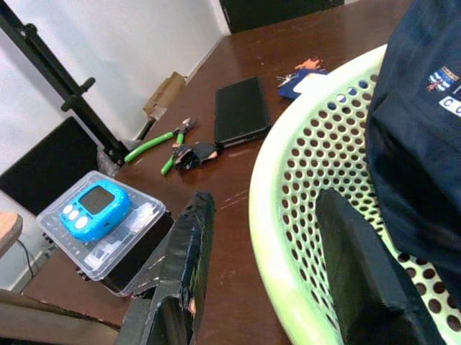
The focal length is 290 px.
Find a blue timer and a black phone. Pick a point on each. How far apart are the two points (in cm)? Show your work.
Blue timer: at (94, 205), depth: about 27.5 cm
Black phone: at (241, 111), depth: about 42.0 cm
Difference across the image: about 18.6 cm
Depth difference = 42.0 - 27.5 = 14.5 cm
Total distance = sqrt(difference across the image^2 + depth difference^2) = sqrt(18.6^2 + 14.5^2) = 23.6 cm
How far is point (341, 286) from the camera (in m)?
0.080
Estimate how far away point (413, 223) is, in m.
0.204
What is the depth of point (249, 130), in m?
0.374
